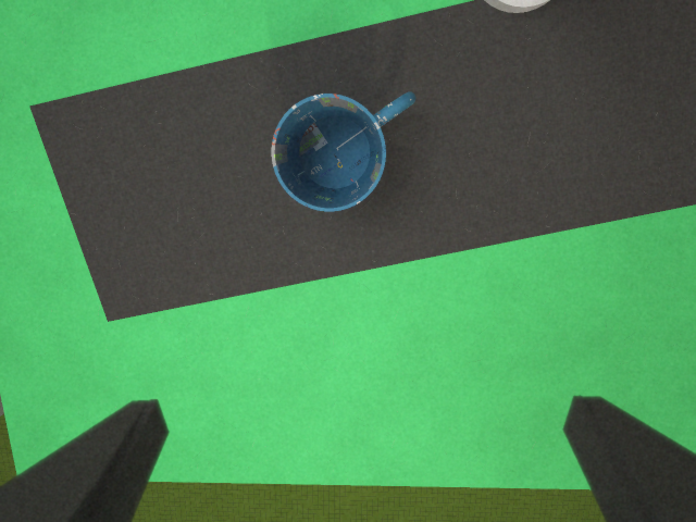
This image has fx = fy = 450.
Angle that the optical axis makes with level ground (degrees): 76°
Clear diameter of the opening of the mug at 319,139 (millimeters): 79 millimeters
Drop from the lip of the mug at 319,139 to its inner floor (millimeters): 90 millimeters
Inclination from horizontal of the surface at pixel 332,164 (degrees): 0°
